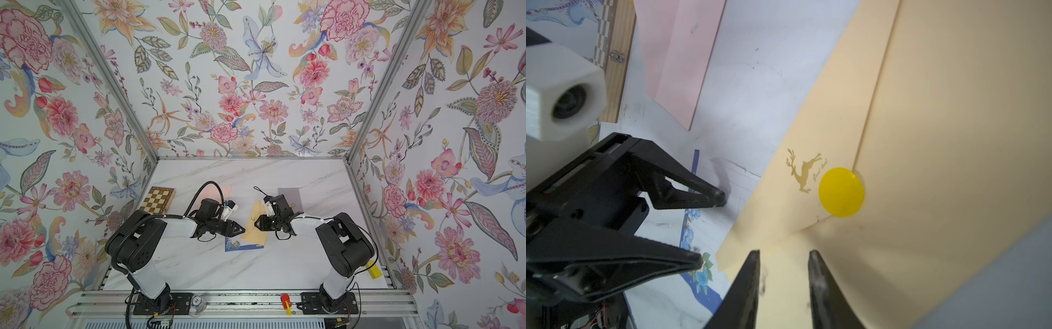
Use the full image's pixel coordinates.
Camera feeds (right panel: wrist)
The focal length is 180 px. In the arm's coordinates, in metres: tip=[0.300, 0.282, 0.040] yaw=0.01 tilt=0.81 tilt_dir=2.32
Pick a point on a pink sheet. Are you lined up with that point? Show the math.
Pink sheet: pixel (679, 57)
Going straight down, the gripper lands at: (807, 247)
Offset right in the picture ≈ -0.177 m
Offset up in the picture ≈ 0.181 m
Picture right, in the arm's axes = (cos(yaw), sin(yaw)) = (cos(0.01), sin(0.01)) = (1.000, 0.010)
Picture up, in the arm's axes = (-sin(yaw), cos(yaw)) = (-0.010, 1.000)
Move = offset right × picture right + offset up × picture up = -0.177 × (1.000, 0.010) + 0.181 × (-0.010, 1.000) = (-0.179, 0.179) m
Goal = tip + move = (0.300, 0.282) + (-0.179, 0.179) = (0.121, 0.461) m
Length of the move = √((-0.179)² + 0.179²) = 0.253 m
Lined up (within 0.02 m)? 0.253 ≥ 0.02, so no
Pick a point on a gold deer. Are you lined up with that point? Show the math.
Gold deer: pixel (803, 174)
Going straight down, the gripper lands at: (807, 247)
Offset right in the picture ≈ -0.003 m
Offset up in the picture ≈ 0.044 m
Picture right, in the arm's axes = (cos(yaw), sin(yaw)) = (cos(0.01), sin(0.01)) = (1.000, 0.010)
Picture up, in the arm's axes = (-sin(yaw), cos(yaw)) = (-0.010, 1.000)
Move = offset right × picture right + offset up × picture up = -0.003 × (1.000, 0.010) + 0.044 × (-0.010, 1.000) = (-0.003, 0.044) m
Goal = tip + move = (0.300, 0.282) + (-0.003, 0.044) = (0.297, 0.326) m
Length of the move = √((-0.003)² + 0.044²) = 0.044 m
Lined up (within 0.02 m)? 0.044 ≥ 0.02, so no
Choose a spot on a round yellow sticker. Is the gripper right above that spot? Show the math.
Round yellow sticker: pixel (841, 191)
Going straight down, the gripper lands at: (807, 247)
Offset right in the picture ≈ 0.021 m
Offset up in the picture ≈ 0.034 m
Picture right, in the arm's axes = (cos(yaw), sin(yaw)) = (cos(0.01), sin(0.01)) = (1.000, 0.010)
Picture up, in the arm's axes = (-sin(yaw), cos(yaw)) = (-0.010, 1.000)
Move = offset right × picture right + offset up × picture up = 0.021 × (1.000, 0.010) + 0.034 × (-0.010, 1.000) = (0.021, 0.034) m
Goal = tip + move = (0.300, 0.282) + (0.021, 0.034) = (0.321, 0.316) m
Length of the move = √(0.021² + 0.034²) = 0.040 m
Lined up (within 0.02 m)? 0.040 ≥ 0.02, so no
